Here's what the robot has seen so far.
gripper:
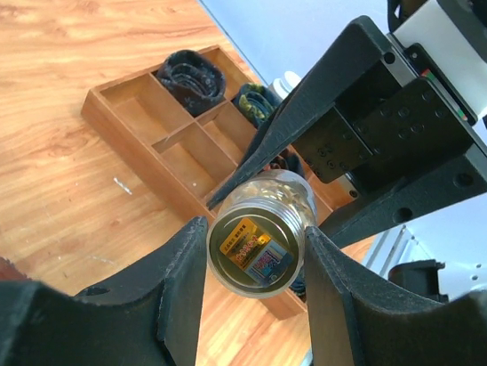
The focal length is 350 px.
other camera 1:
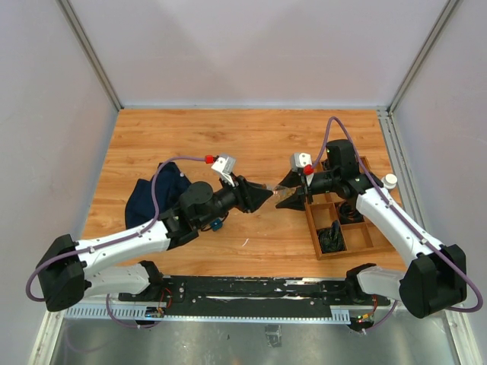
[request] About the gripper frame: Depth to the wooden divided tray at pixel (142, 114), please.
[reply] 465 millimeters
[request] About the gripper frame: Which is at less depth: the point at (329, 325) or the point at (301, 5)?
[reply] The point at (329, 325)
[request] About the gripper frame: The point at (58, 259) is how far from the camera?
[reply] 325 millimeters
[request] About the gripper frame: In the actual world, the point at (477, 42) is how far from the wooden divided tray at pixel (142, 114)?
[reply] 398 millimeters
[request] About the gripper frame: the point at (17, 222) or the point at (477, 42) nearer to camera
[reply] The point at (477, 42)
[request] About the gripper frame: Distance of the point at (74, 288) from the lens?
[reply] 320 millimeters
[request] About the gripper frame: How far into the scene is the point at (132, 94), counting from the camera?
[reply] 459 millimeters
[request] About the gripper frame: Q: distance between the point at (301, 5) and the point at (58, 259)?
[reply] 618 millimeters
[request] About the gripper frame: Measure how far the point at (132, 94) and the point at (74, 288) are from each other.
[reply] 252 millimeters
